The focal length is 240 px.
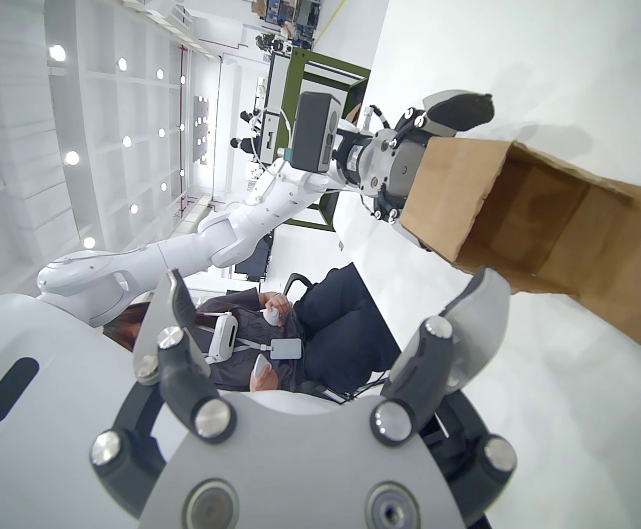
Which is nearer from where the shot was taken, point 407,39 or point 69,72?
point 407,39

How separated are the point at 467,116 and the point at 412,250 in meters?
0.182

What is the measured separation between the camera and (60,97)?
3.152 m

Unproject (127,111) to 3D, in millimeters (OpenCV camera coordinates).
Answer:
(-3471, -2697, 4333)

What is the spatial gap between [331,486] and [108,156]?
5.756 meters

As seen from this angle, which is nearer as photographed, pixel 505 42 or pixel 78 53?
pixel 505 42

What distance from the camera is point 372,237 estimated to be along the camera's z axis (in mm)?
457

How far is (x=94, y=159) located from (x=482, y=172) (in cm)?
544.6

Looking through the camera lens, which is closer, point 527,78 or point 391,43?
point 527,78

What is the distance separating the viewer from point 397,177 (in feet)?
0.818

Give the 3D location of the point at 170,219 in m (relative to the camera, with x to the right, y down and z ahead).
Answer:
(-3.524, -0.875, 5.954)

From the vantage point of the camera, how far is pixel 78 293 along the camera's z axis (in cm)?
39.0

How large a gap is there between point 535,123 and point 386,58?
1.266ft

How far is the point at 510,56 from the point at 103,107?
5.701 meters

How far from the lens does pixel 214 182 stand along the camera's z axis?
6.196 meters

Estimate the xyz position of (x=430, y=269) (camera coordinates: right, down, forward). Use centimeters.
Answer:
(15.0, 2.0, 29.6)

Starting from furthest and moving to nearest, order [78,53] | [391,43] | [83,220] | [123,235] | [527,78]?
[123,235], [83,220], [78,53], [391,43], [527,78]

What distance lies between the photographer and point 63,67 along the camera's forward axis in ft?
10.129

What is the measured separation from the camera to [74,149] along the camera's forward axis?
3.547m

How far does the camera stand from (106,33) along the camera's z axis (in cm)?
348.8

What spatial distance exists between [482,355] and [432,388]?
0.024 m

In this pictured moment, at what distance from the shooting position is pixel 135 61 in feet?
13.923

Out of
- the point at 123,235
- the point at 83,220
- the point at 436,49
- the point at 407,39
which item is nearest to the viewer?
the point at 436,49
